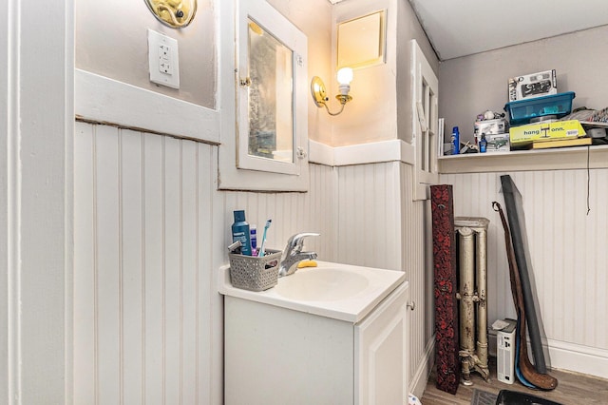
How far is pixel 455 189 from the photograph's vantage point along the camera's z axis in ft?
8.19

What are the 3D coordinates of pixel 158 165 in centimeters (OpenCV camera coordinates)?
(-40, -10, 88)

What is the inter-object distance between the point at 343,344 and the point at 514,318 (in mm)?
2077

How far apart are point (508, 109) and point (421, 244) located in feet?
3.69

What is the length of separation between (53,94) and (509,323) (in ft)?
8.48

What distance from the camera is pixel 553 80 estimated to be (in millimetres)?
2119

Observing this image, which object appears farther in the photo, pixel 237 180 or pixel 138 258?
pixel 237 180

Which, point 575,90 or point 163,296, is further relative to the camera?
point 575,90

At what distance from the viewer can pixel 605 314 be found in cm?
206

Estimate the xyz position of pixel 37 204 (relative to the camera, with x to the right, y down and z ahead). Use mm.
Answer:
(-495, 4, 598)

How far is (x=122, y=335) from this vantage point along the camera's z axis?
2.63 ft

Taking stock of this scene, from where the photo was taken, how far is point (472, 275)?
2072 millimetres

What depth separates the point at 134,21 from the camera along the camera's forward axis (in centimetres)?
82

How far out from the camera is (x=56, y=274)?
0.62m

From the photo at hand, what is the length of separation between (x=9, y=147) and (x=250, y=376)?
0.84m

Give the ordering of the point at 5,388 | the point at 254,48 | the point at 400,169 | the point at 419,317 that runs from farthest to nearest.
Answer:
the point at 419,317 → the point at 400,169 → the point at 254,48 → the point at 5,388

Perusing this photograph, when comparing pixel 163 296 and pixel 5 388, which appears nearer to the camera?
pixel 5 388

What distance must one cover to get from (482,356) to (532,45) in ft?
7.03

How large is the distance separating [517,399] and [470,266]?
29.1 inches

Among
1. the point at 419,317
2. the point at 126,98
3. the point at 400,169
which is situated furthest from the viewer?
the point at 419,317

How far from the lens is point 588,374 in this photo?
81.4 inches

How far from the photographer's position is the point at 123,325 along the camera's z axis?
0.80 m

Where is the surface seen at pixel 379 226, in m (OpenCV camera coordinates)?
(0.40, 0.13, 1.69)
